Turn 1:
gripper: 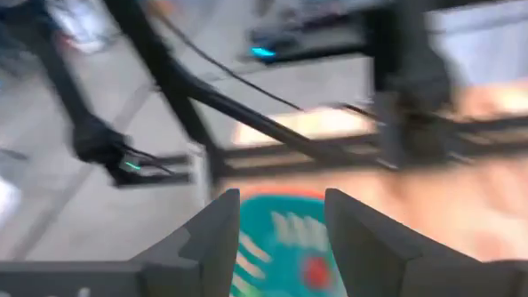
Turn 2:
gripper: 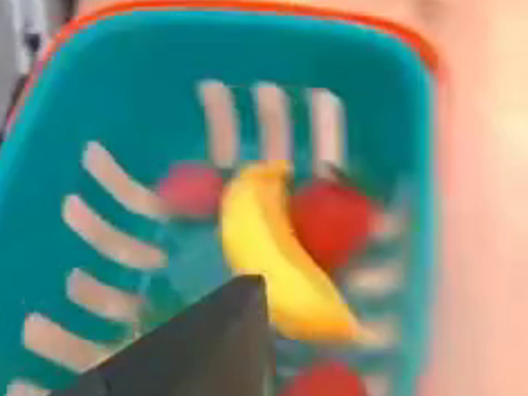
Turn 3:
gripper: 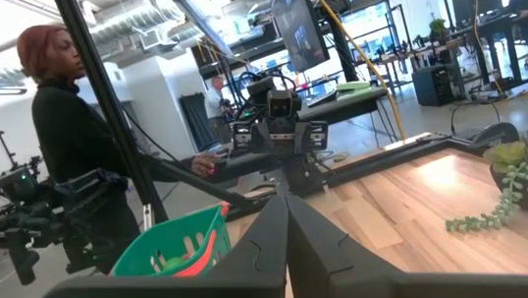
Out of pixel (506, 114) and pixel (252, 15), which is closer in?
Of the two, pixel (506, 114) and pixel (252, 15), the one nearest the camera is pixel (506, 114).
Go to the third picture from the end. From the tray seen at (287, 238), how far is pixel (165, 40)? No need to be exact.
Pixel (165, 40) lies at a distance from the tray seen at (287, 238) of about 338 millimeters.
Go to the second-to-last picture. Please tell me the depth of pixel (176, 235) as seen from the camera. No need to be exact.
Along the camera's viewing axis, pixel (176, 235) is 354 millimeters out.
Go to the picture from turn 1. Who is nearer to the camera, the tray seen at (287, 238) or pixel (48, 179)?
Between the tray seen at (287, 238) and pixel (48, 179), the one that comes first in depth is the tray seen at (287, 238).
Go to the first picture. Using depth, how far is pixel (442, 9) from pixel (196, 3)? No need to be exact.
Taking depth into account, pixel (442, 9) and pixel (196, 3) are 3221 millimeters apart.
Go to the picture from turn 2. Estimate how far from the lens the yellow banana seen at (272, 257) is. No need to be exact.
The z-distance from the camera to the yellow banana seen at (272, 257) is 314 millimeters.
